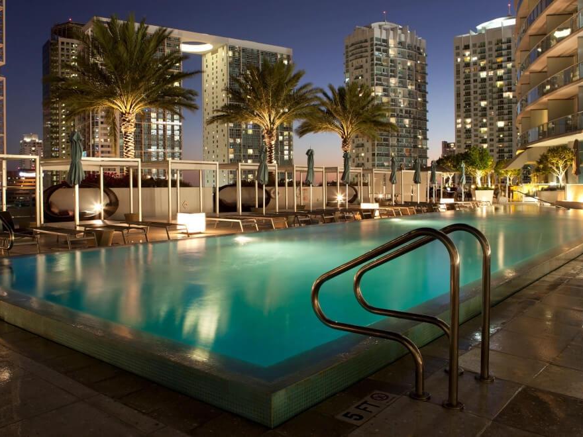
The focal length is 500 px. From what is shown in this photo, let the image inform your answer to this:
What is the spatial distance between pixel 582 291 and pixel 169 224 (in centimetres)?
830

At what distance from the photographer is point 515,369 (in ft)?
11.0

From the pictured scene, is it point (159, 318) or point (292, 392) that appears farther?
point (159, 318)

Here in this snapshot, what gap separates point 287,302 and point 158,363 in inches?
117

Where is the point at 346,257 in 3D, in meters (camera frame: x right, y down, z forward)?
(1.01, 0.72, 9.35)

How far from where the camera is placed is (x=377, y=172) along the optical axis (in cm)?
2712

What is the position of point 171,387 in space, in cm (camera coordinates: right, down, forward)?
(-74, 103, 300)

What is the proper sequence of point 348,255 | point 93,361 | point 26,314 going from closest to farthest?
point 93,361
point 26,314
point 348,255

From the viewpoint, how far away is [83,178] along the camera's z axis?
471 inches

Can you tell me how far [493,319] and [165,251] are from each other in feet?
19.3

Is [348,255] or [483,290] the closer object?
[483,290]

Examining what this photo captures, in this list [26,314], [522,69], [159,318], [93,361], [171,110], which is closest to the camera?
[93,361]

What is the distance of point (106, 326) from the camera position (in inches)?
146

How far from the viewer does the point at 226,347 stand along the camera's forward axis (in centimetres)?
441

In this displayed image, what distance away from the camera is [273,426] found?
8.32 feet

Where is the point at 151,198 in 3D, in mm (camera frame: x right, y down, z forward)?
(-5746, -802, 20085)

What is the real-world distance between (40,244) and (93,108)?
12811 millimetres

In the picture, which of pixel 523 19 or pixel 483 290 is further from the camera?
pixel 523 19

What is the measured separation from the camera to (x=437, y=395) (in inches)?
114

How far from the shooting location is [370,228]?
13965mm

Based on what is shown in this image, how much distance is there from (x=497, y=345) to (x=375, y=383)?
125 centimetres

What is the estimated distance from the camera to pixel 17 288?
564cm

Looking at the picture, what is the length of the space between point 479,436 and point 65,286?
17.2ft
